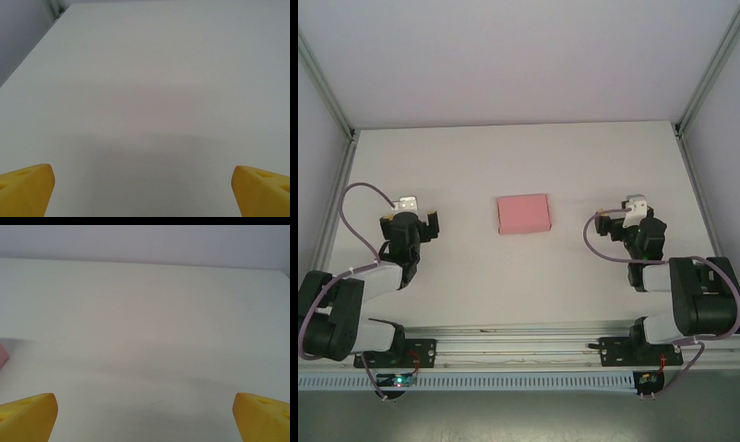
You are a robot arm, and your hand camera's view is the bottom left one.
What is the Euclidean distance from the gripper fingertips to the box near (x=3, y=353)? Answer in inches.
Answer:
8.7
